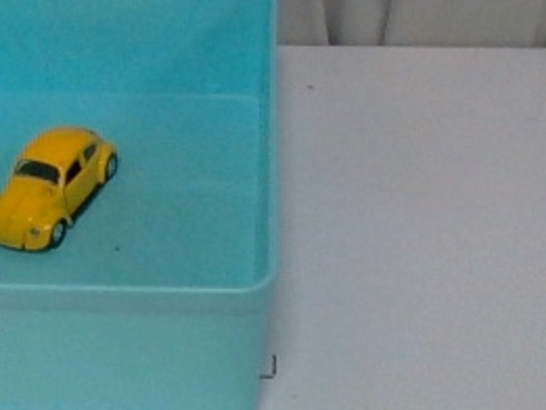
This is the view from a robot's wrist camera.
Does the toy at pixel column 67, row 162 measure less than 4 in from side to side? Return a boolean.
True
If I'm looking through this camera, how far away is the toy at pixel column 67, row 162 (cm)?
48.0 cm.
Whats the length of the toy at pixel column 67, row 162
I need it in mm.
83 mm.
